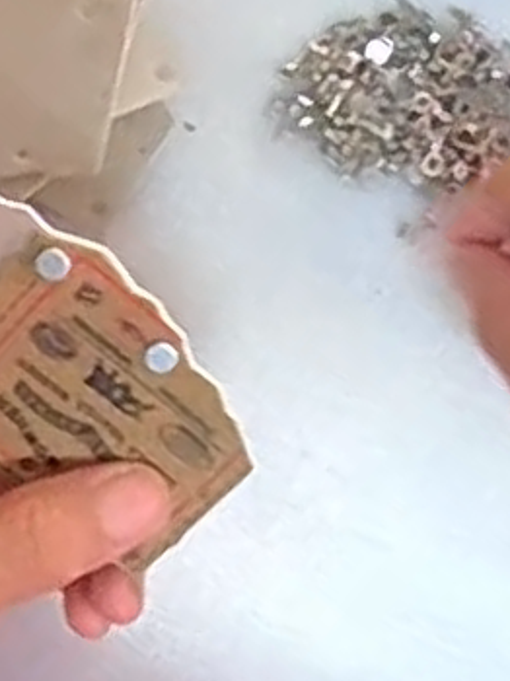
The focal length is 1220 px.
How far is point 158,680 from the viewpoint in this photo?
0.324m

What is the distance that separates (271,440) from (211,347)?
3.2 cm

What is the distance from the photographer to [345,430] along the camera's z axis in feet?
1.120

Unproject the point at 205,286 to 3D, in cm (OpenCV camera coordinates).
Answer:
(-1.4, -1.5, 35.1)

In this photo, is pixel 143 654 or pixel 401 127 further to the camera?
pixel 401 127

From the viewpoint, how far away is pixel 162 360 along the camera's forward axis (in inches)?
10.19

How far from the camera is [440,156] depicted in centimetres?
36.3

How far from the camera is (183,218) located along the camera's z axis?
0.356m

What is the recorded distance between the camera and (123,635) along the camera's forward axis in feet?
1.066

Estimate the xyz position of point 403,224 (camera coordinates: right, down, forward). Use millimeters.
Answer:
(43, -34, 360)

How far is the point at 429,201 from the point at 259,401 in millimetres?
78

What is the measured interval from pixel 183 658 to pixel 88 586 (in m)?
0.052

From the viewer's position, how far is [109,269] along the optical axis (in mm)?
254

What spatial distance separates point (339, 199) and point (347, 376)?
54mm

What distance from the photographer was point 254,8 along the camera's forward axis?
37.8 cm

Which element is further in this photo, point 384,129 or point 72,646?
point 384,129

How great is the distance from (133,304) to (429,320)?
12.0cm

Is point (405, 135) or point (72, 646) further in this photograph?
point (405, 135)

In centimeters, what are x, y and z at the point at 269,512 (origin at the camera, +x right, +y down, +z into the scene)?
(0.4, 4.8, 33.8)

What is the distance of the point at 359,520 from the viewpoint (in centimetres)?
33.6

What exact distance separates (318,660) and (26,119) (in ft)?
0.548
